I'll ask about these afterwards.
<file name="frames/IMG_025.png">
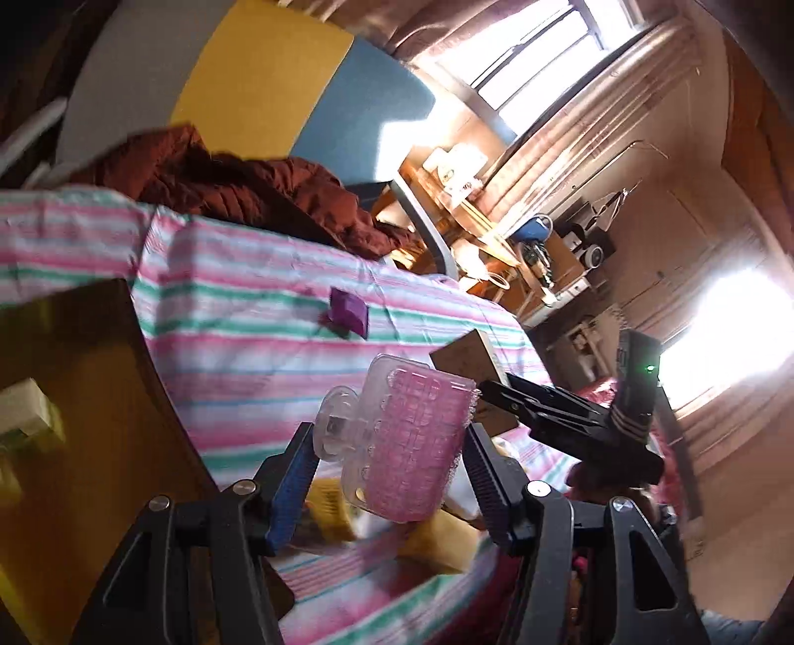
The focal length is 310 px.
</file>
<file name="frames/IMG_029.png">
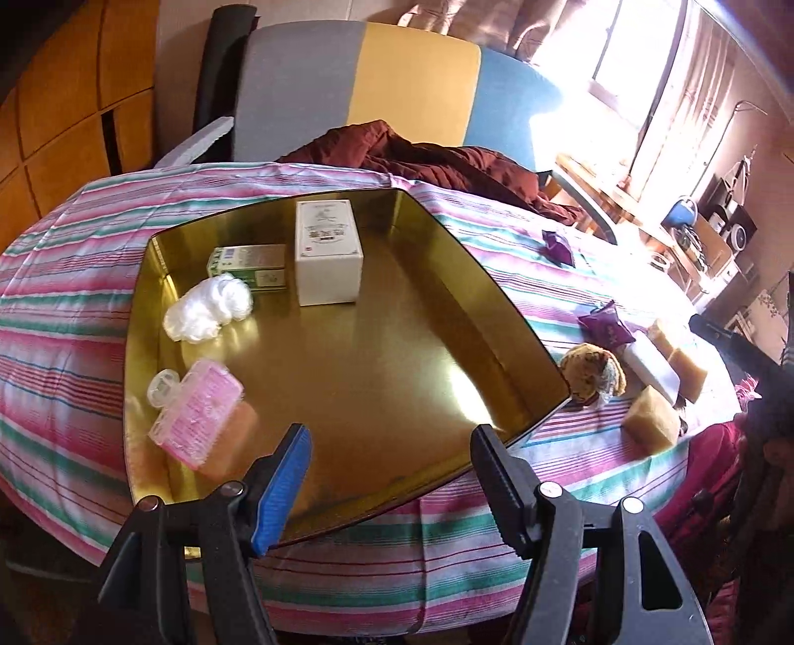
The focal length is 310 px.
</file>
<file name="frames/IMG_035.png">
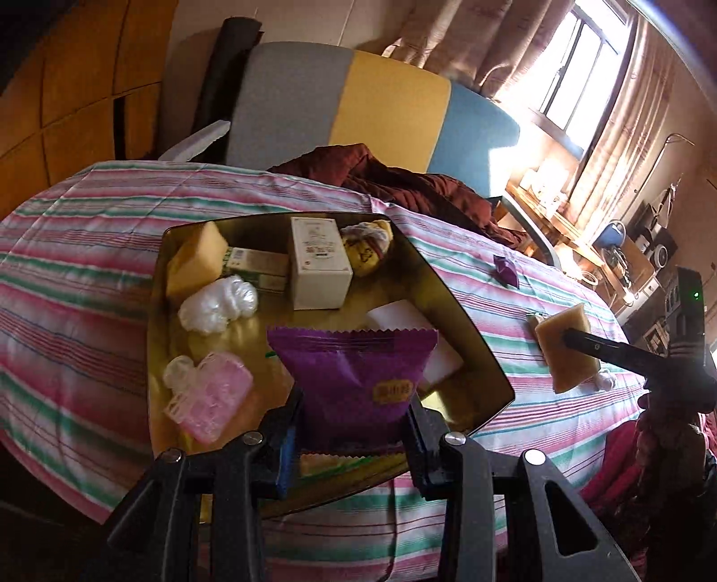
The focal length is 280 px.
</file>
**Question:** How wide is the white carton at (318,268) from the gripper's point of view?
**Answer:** 5.5 centimetres

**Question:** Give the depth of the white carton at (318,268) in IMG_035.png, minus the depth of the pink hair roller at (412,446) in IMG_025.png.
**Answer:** 13.9 centimetres

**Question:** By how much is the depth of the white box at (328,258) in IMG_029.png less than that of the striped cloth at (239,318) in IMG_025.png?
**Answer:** 6.7 centimetres

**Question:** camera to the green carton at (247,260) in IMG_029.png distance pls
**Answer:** 23.2 centimetres

